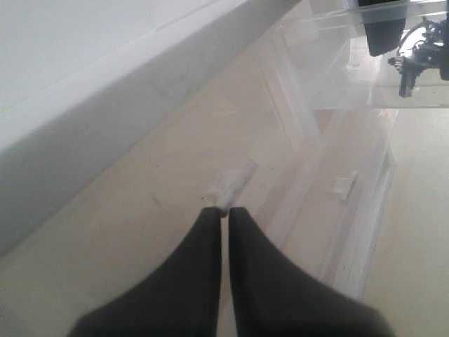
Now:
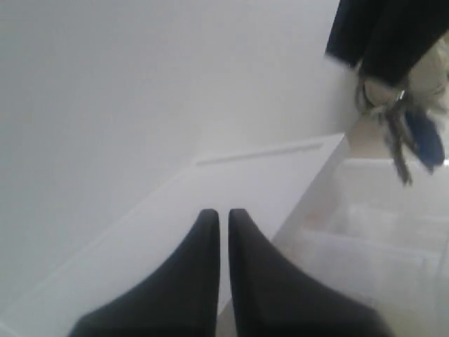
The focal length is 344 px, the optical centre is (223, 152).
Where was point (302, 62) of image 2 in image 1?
out of view
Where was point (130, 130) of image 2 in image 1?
out of view
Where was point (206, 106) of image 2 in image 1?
out of view
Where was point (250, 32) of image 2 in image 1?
out of view
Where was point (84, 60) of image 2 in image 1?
out of view
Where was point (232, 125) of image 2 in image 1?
out of view
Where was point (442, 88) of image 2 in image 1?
out of view
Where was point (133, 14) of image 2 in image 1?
out of view
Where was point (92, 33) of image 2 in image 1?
out of view
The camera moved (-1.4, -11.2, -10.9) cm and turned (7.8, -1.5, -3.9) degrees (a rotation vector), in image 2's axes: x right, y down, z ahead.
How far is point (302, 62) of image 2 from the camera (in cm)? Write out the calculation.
In image 1: out of view, so can't triangulate
Estimated depth ≈ 85.6 cm
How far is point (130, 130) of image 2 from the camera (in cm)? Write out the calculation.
In image 1: out of view, so can't triangulate
Estimated depth ≈ 46.0 cm
